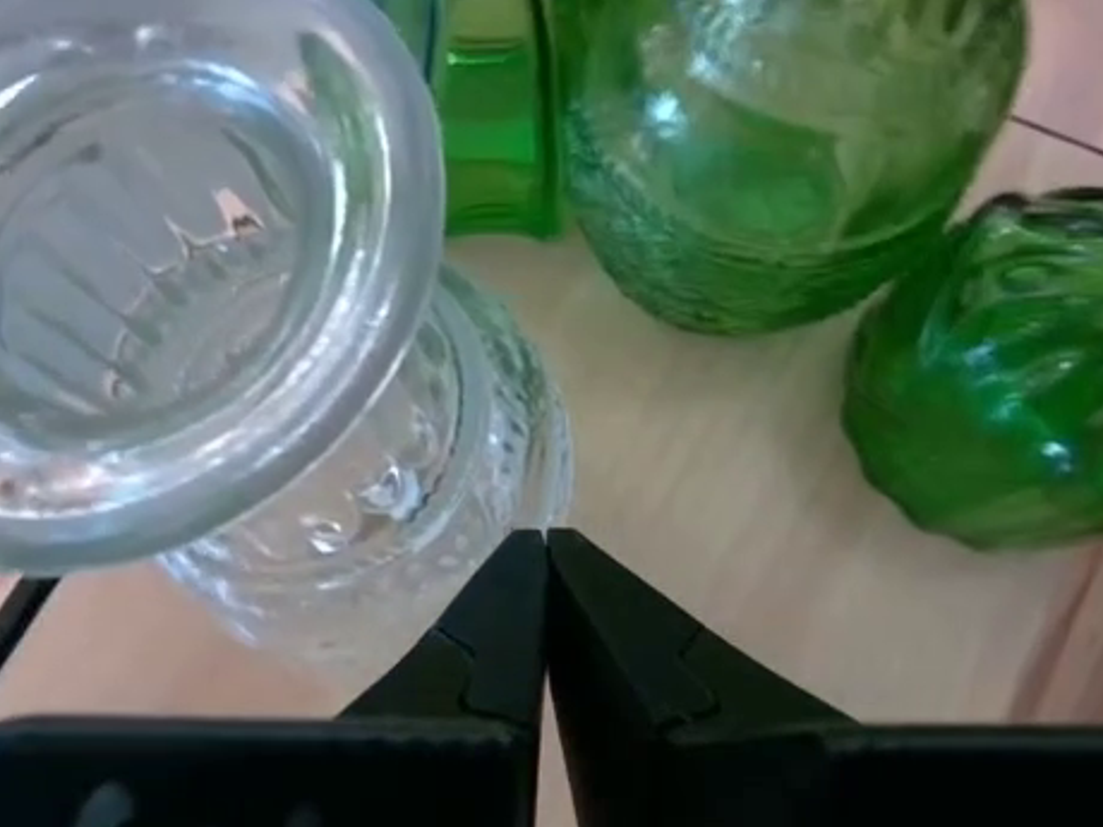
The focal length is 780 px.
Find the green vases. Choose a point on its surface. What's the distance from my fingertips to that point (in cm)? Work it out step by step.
Where the fingertips would meet: pixel (552, 567), depth: about 11.0 cm
Green vases: pixel (790, 137), depth: about 12.0 cm
Ahead = object depth - fingertip depth = 12.0 - 11.0 = 1.0 cm
Right of the fingertips: about 3.8 cm
Down from the fingertips: about -6.5 cm
Distance = sqrt(ahead^2 + right^2 + down^2) = sqrt(1.0^2 + 3.8^2 + (-6.5)^2) = 7.6 cm
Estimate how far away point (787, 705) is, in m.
0.06
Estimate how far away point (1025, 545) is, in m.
0.15
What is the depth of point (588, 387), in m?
0.18
